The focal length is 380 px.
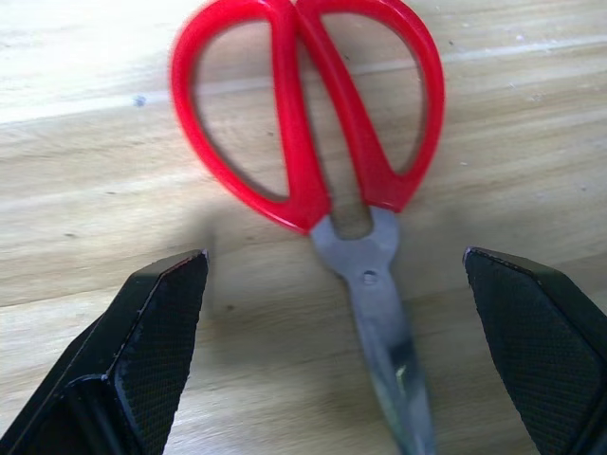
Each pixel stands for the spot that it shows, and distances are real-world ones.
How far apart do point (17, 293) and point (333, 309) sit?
8.8cm

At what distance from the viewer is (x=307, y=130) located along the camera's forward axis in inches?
4.65

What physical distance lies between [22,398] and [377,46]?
15.4 cm

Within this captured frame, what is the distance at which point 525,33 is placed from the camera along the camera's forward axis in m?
0.142

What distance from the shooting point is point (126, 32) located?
12.6 cm

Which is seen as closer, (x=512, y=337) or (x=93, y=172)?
(x=512, y=337)

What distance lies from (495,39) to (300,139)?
9.1 cm

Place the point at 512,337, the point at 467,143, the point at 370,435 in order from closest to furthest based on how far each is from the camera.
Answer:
the point at 512,337, the point at 370,435, the point at 467,143

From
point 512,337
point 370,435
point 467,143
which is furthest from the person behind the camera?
point 467,143

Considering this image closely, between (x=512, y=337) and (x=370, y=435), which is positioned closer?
(x=512, y=337)

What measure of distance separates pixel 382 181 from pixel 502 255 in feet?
0.133

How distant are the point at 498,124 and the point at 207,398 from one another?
0.428ft

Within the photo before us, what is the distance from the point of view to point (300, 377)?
103mm

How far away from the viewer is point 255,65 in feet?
0.415

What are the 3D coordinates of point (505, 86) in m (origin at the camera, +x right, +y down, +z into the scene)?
(0.077, -0.052, 0.135)

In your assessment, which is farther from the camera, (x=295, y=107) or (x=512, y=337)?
(x=295, y=107)

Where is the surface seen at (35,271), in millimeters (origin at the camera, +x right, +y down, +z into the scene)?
(-74, 13, 105)

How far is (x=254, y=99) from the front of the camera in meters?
0.124

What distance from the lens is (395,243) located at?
0.113 m

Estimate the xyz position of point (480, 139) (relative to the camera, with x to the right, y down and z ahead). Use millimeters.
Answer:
(64, -30, 128)

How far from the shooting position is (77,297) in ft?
0.341

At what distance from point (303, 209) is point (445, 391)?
0.066m

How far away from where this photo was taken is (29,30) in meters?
0.123
